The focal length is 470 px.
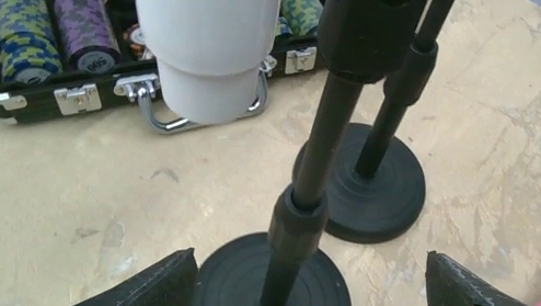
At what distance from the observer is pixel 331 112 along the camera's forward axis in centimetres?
14.8

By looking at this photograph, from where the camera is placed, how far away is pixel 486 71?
1.601ft

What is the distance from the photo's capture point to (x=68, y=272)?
321 mm

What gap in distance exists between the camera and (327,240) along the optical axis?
1.152 feet

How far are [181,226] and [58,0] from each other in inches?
8.41

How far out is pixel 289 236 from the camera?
0.670ft

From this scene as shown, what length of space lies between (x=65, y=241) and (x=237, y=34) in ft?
0.921

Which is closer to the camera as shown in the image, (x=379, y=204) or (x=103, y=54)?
(x=379, y=204)

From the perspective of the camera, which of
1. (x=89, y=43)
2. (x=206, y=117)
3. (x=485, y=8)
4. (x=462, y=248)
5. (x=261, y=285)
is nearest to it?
(x=206, y=117)

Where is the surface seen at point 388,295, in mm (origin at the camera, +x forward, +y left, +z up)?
(328, -86, -104)

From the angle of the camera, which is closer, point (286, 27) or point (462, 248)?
point (462, 248)

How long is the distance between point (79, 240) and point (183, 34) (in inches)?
10.78

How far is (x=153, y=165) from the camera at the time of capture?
0.377 metres

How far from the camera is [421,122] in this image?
1.421 feet

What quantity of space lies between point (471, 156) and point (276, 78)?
0.637 feet

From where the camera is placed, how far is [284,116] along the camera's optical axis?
419mm

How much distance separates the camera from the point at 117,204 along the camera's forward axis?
0.354 meters

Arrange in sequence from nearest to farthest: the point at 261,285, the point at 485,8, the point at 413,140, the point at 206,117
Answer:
1. the point at 206,117
2. the point at 261,285
3. the point at 413,140
4. the point at 485,8

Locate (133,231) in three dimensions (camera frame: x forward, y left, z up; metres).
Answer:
(0.342, 0.095, -0.056)

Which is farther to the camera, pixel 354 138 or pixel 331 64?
pixel 354 138

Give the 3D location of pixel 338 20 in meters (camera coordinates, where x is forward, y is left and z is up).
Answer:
(0.114, -0.017, 0.032)

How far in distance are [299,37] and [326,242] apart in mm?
181

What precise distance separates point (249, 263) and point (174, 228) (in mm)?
64
